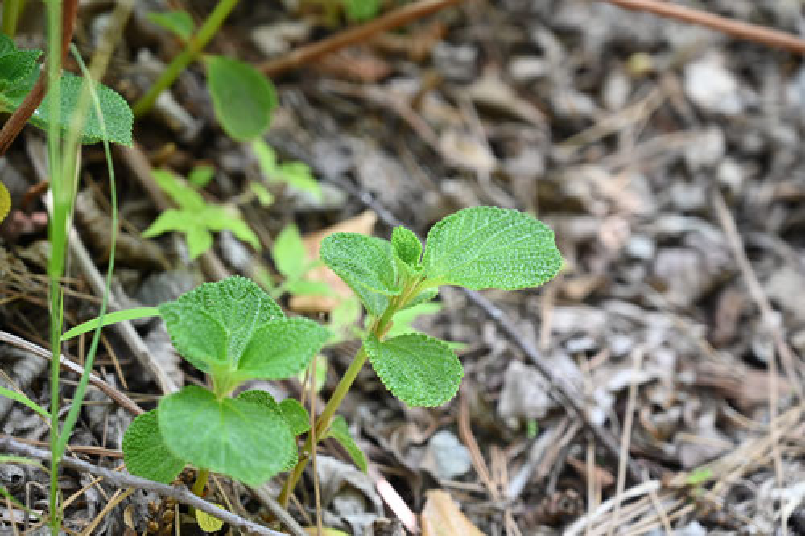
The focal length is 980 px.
Report the longest visible dimension of the green seedling @ x=285, y=346. Round it.
Answer:
about 5 inches
Out of the green leaf @ x=491, y=250 and the small green sprout @ x=197, y=216, which is closer in?
Answer:
the green leaf
How far from the green stem shoot @ x=345, y=388 is the small green sprout @ x=197, y=216? Round it.
Answer:
about 5 inches
